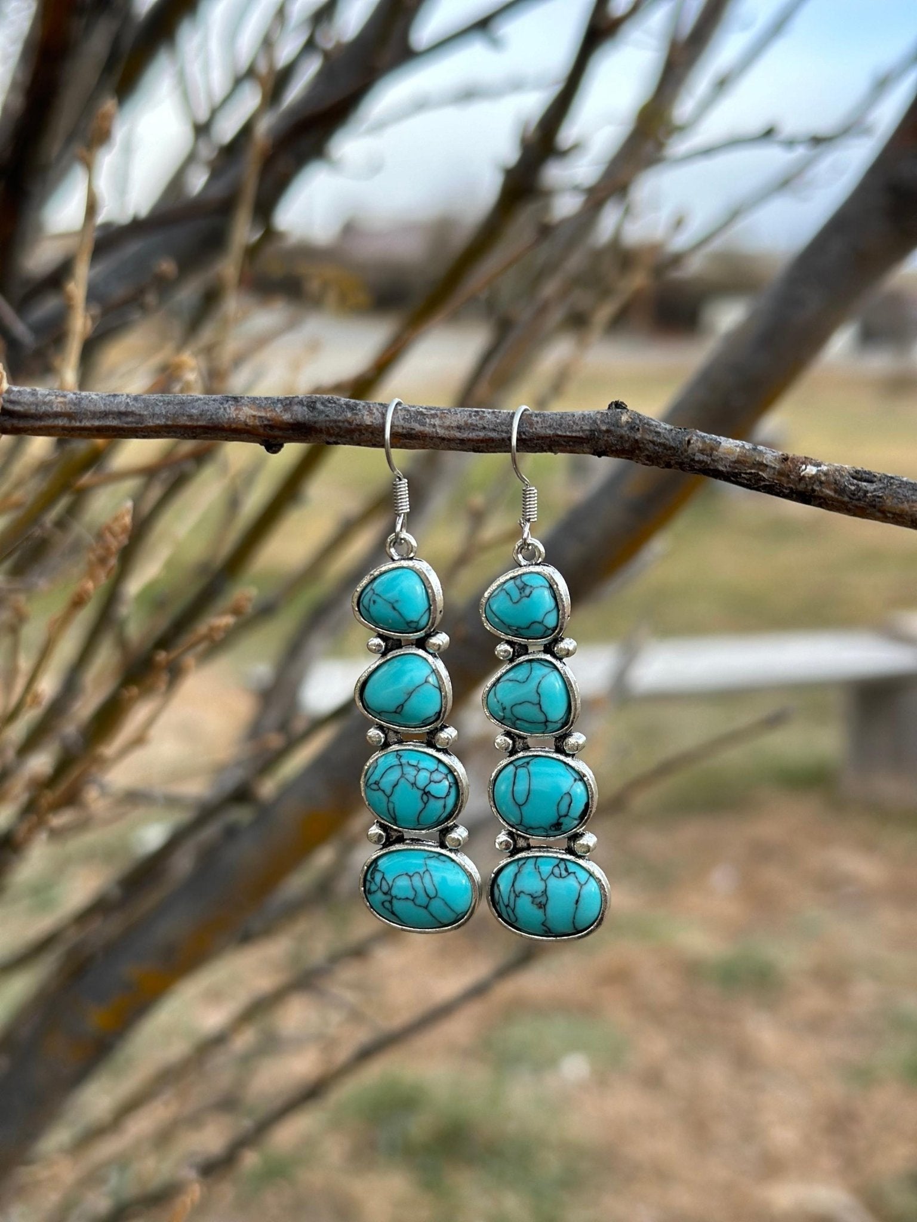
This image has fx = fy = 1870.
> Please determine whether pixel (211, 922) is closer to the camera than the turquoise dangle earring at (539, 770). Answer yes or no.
No.
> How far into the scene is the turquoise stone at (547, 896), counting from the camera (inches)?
About 8.7 in.
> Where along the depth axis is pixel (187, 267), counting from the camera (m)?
About 0.312 m.
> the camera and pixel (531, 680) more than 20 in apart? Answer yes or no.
No.
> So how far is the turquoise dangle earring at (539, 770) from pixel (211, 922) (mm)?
About 74 mm.
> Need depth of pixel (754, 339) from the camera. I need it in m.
About 0.247 m.
